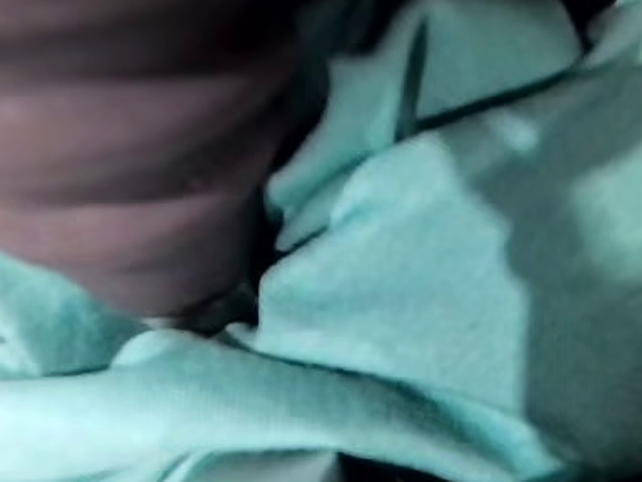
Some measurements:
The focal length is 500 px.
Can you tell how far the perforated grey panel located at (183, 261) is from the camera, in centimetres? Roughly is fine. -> I'd need a view that shows the perforated grey panel, and this one doesn't.
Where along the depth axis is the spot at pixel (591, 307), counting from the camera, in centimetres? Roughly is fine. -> Roughly 7 cm.
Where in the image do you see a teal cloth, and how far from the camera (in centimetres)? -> (579, 269), 7 cm
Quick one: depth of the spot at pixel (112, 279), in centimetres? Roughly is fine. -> Roughly 9 cm.
